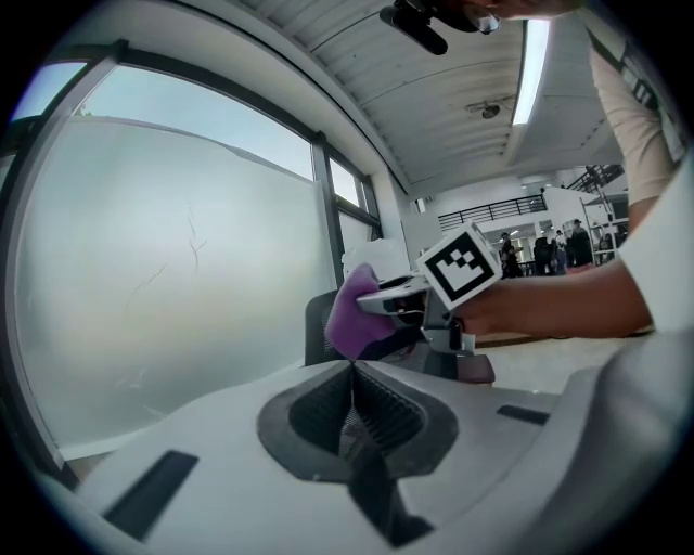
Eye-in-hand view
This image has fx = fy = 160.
Camera-to-spot at (363, 194) range?
[a] 4 feet
[b] 7 feet
b
